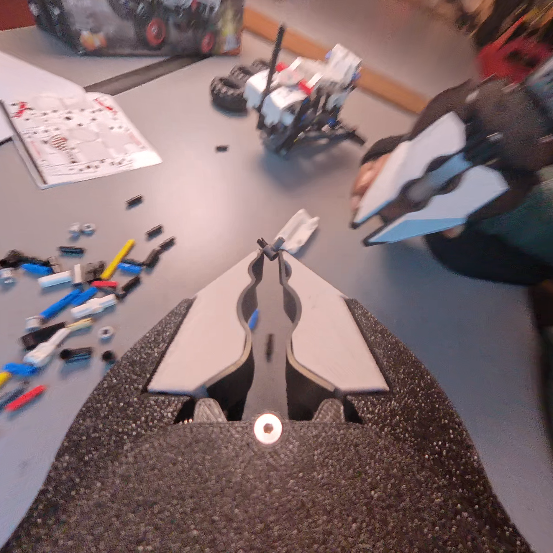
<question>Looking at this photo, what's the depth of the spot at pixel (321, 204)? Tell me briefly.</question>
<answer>The distance between the lens and the spot at pixel (321, 204) is 0.293 m.</answer>
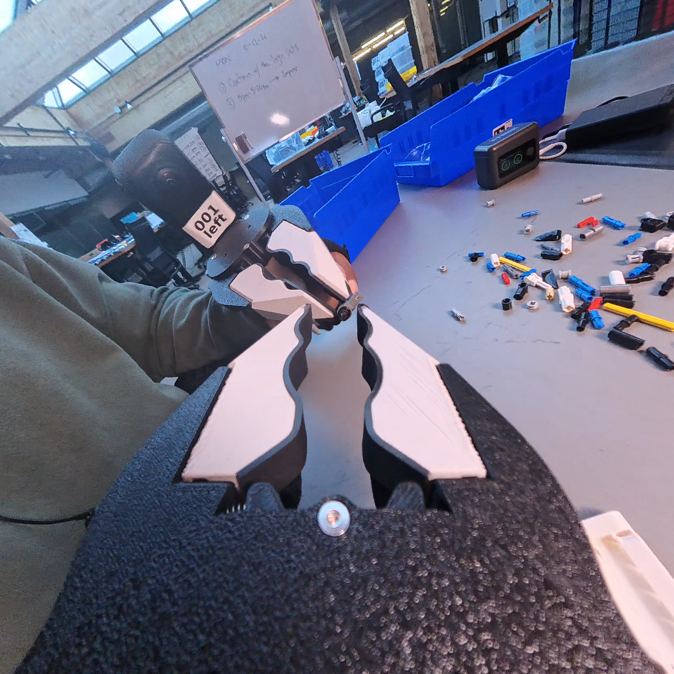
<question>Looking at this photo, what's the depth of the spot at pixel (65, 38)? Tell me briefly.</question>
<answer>The distance between the lens and the spot at pixel (65, 38) is 3.429 m.</answer>
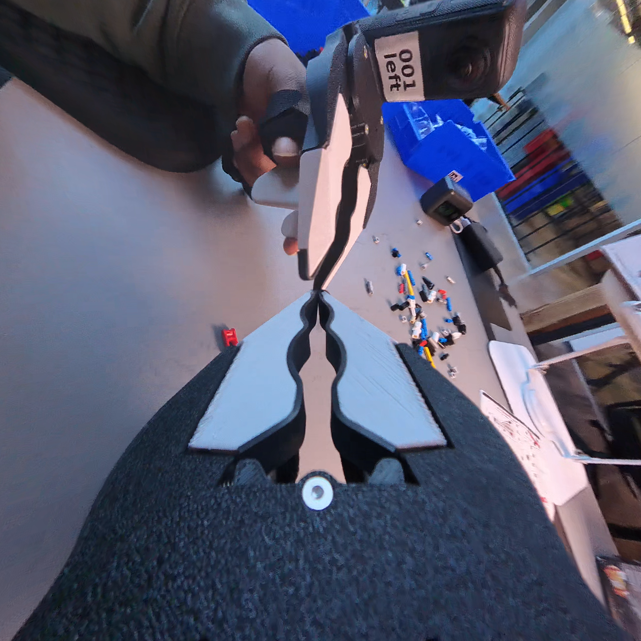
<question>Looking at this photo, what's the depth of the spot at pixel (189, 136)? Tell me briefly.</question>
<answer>The distance between the lens and the spot at pixel (189, 136) is 0.232 m.</answer>
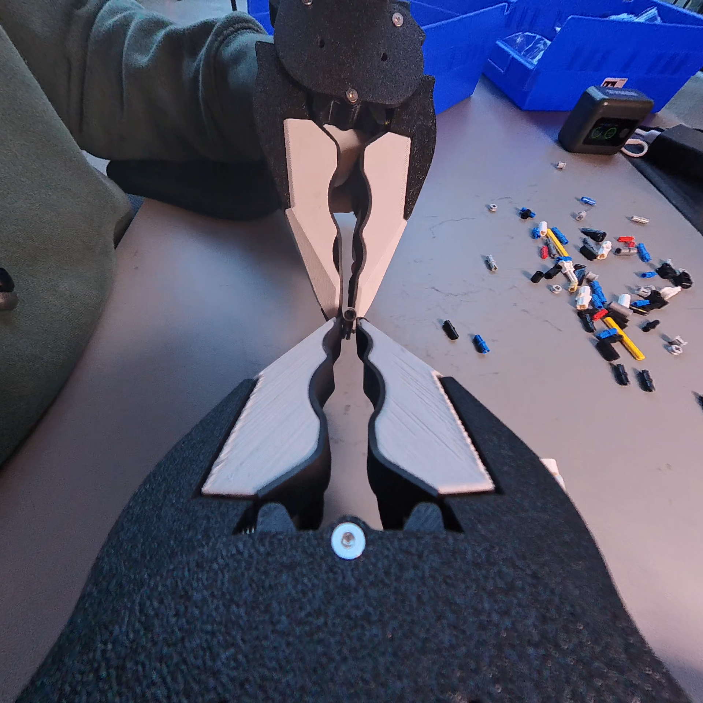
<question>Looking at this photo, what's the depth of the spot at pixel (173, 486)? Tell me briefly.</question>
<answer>The distance between the lens and the spot at pixel (173, 486) is 0.064 m.</answer>
